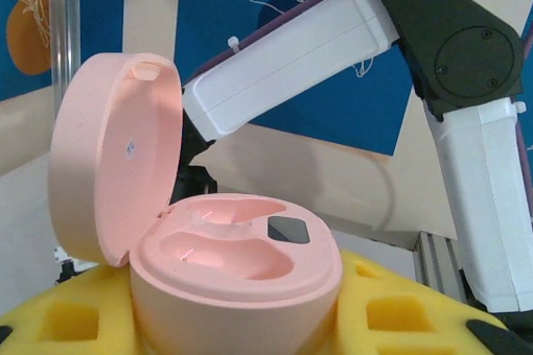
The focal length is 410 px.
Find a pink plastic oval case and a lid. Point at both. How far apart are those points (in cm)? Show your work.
Pink plastic oval case: at (204, 307), depth ≈ 5.9 cm
Lid: at (118, 126), depth ≈ 7.9 cm
Difference in the image plane ≈ 3.2 cm
Depth difference = 7.9 - 5.9 = 2.0 cm
Total distance = √(difference in the image plane² + depth difference²) = √(3.2² + 2.0²) = 3.8 cm
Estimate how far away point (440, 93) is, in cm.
29.7
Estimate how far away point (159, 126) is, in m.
0.099
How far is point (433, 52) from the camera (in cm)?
28.8
